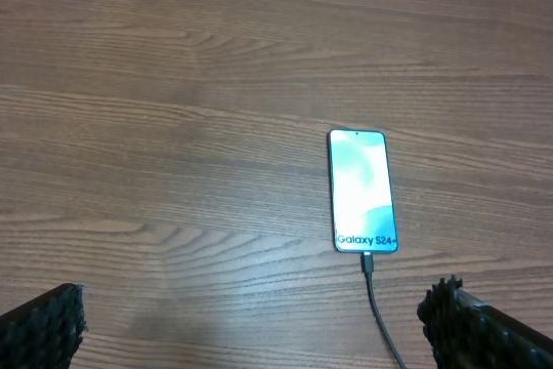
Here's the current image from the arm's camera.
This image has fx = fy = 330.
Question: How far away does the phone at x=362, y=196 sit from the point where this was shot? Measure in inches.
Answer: 16.0 in

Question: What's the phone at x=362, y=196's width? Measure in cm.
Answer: 7.4 cm

